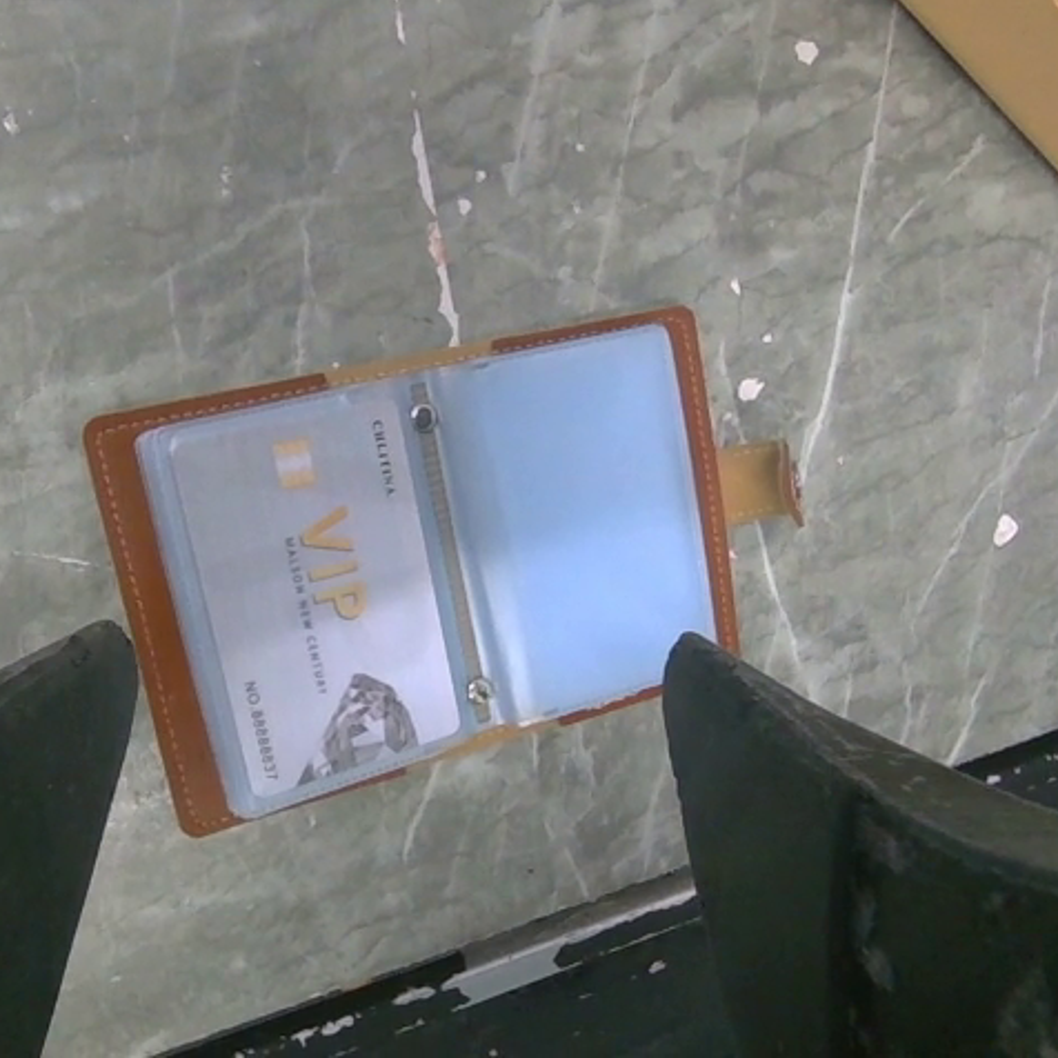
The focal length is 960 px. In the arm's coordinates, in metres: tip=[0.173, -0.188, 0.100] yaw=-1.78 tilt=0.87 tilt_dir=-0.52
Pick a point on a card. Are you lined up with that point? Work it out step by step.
Card: at (296, 485)
Where the gripper would land, going straight down: (295, 580)
Gap right in the image ≈ 0.000 m
Gap up in the image ≈ 0.023 m
Image right, in the arm's axes = (cos(yaw), sin(yaw)) = (cos(-1.78), sin(-1.78)) = (-0.208, -0.978)
Image up, in the arm's axes = (-sin(yaw), cos(yaw)) = (0.978, -0.208)
Move = gap right × image right + gap up × image up = 0.000 × (-0.208, -0.978) + 0.023 × (0.978, -0.208) = (0.022, -0.005) m
New position = tip + move = (0.173, -0.188) + (0.022, -0.005) = (0.195, -0.193) m
Distance to move = √(0.022² + (-0.005)²) = 0.023 m
Lined up (within 0.02 m)? 0.023 ≥ 0.02, so no
